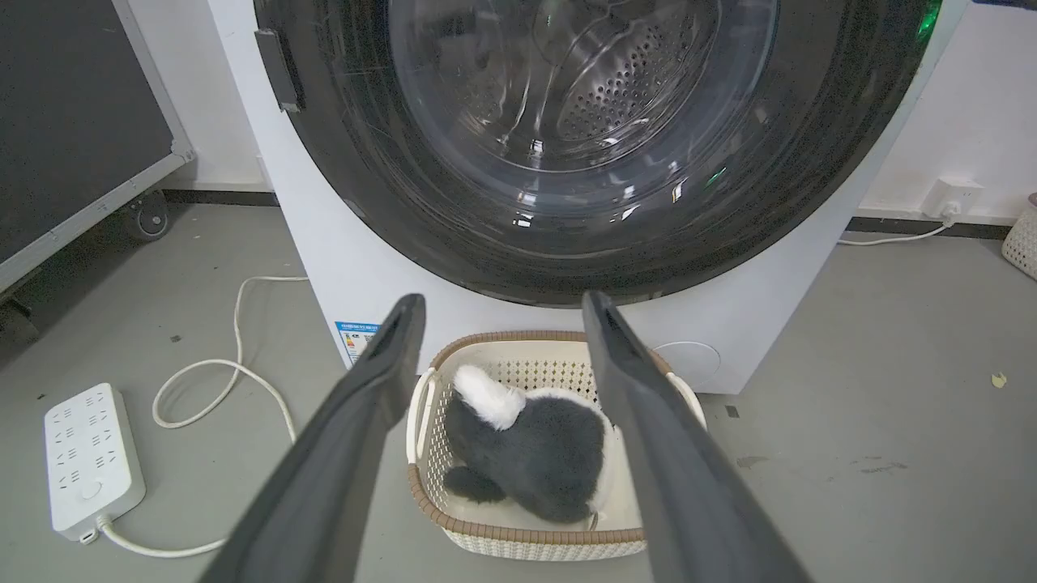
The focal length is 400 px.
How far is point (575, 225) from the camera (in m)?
0.40
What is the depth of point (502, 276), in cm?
41.0
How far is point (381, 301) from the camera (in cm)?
51.5
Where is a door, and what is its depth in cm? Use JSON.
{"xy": [454, 236], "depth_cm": 39.4}
